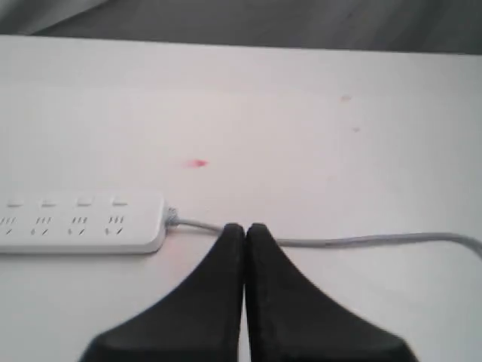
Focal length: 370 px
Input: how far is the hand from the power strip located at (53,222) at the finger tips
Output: The gap is 36.1 centimeters.
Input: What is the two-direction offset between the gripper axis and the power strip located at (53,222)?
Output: Move the gripper 20.5 centimeters left and 13.0 centimeters down.
